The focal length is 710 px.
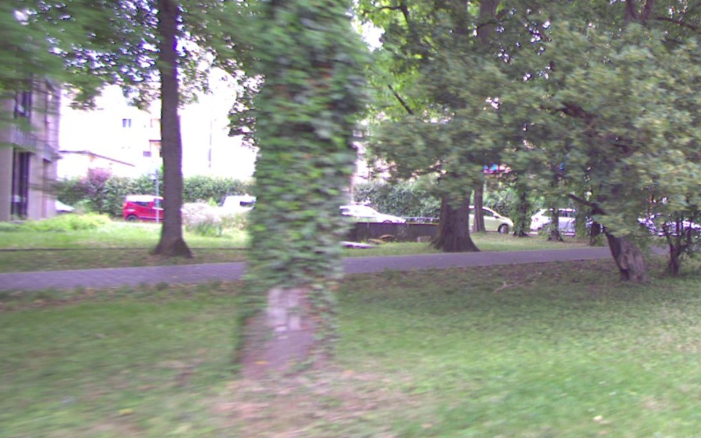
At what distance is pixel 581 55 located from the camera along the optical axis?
8.27m

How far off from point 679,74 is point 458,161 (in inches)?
110

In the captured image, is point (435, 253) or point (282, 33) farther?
point (435, 253)

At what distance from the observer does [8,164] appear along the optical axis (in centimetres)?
2330

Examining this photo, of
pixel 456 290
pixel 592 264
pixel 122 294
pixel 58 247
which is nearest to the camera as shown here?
pixel 122 294

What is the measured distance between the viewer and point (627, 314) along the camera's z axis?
8.93 meters

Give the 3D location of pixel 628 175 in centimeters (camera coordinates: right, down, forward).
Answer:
(301, -45, 731)

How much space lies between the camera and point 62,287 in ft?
35.5

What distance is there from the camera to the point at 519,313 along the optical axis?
9316mm

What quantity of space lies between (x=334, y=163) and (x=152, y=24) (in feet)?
7.82

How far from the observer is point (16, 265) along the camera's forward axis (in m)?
14.2

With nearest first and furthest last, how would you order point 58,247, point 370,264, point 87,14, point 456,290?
point 87,14, point 456,290, point 370,264, point 58,247

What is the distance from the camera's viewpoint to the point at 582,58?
8021mm

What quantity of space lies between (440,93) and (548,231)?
18.8m

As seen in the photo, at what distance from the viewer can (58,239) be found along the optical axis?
63.7ft

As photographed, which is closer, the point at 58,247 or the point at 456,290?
the point at 456,290

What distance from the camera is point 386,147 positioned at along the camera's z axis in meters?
9.33

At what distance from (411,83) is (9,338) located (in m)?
4.94

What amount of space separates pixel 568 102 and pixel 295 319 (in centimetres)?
428

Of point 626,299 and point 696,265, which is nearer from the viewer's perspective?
point 626,299

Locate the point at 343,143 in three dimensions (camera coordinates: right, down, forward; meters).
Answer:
(-0.03, -0.51, 5.01)

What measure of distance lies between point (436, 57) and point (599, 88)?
236cm

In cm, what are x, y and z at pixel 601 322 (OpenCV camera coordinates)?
(315, 124, 854)
